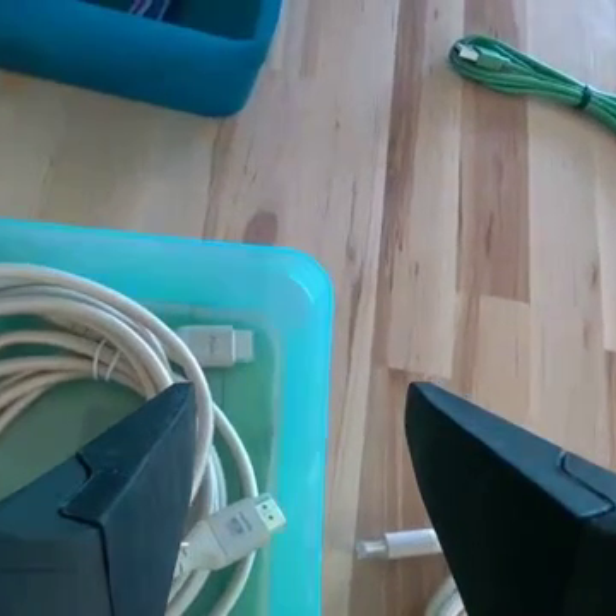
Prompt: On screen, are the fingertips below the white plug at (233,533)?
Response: No

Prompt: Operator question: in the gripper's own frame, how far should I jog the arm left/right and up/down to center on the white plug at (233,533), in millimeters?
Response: Left by 20 millimeters / down by 100 millimeters

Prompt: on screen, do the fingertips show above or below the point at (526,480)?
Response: Above

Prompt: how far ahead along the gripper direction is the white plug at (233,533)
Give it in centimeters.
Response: 7.4 centimeters

